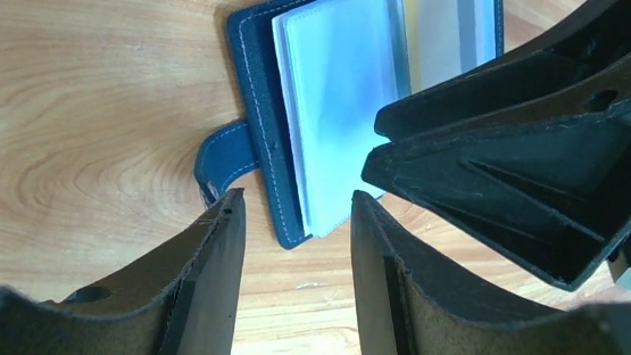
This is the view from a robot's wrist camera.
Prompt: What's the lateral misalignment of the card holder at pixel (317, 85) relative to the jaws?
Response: 0.8cm right

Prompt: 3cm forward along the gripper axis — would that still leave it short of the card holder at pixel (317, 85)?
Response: yes

